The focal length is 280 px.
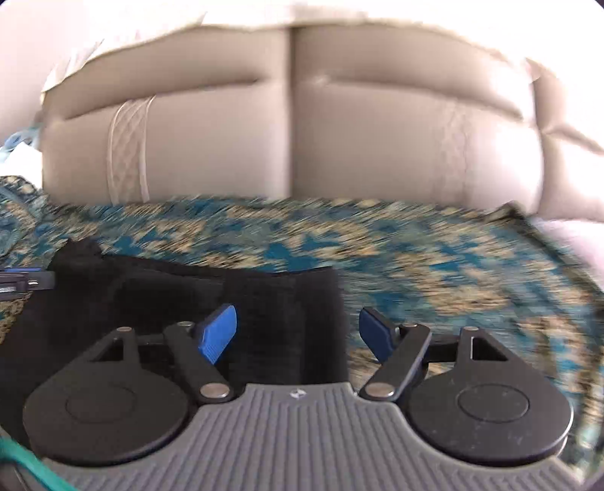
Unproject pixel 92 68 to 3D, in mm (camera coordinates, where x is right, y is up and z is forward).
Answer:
(-497, 417, 427)

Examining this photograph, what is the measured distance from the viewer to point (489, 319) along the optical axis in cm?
23.5

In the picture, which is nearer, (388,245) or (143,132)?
(388,245)

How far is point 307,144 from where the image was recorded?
0.510 m

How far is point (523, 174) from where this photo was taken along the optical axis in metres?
0.521

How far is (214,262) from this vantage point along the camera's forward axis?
0.316 metres

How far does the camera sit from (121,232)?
15.35 inches

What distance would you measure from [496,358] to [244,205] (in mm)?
456

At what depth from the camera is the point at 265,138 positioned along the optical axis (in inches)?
19.54

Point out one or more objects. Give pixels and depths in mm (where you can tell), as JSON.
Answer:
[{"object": "cover", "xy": [453, 265], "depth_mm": 314}, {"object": "pants", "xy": [188, 295]}]

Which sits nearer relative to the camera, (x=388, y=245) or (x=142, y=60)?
(x=388, y=245)

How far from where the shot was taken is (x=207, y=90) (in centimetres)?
48.5

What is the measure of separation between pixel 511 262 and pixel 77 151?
2.780 ft

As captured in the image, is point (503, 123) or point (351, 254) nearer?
point (351, 254)

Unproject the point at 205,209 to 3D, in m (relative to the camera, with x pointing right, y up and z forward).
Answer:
(-0.164, 0.061, 0.461)

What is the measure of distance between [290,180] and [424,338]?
18.99 inches

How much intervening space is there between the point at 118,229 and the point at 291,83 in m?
0.432

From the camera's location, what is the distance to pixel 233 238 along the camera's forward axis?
368 millimetres
